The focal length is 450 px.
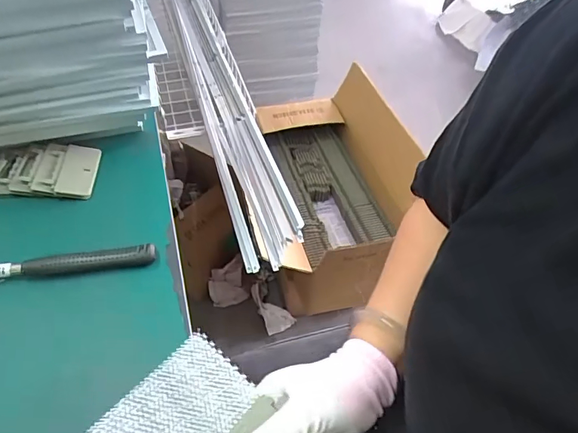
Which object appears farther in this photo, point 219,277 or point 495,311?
point 219,277

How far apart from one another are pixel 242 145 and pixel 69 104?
0.42 meters

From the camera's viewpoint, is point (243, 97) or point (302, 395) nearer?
point (302, 395)

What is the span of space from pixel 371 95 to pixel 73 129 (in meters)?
0.95

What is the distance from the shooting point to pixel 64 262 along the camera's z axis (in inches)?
17.19

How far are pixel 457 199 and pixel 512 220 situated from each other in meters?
0.07

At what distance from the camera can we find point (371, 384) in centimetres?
36.4

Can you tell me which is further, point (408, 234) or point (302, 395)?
point (408, 234)

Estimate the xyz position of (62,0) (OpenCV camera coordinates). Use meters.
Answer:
(-0.217, -0.208, 0.413)

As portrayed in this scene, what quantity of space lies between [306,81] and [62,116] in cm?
137.4

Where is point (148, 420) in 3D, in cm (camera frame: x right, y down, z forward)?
(-11.6, 16.7, 35.9)

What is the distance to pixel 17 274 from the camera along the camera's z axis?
0.43 m

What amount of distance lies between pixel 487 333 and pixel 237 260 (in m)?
1.02

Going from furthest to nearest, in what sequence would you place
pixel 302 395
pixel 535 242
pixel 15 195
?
pixel 15 195 > pixel 302 395 > pixel 535 242

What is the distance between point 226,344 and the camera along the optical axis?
1141 mm

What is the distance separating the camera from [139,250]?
453 millimetres

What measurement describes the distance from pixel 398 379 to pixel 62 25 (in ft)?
1.52

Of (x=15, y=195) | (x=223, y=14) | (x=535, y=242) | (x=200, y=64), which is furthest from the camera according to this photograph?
(x=223, y=14)

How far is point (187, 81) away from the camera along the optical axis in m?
1.06

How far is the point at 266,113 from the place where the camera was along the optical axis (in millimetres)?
1252

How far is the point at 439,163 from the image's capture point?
0.41 meters

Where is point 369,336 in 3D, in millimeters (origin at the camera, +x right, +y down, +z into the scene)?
(70, 105, 401)

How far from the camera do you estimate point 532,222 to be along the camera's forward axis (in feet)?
0.79
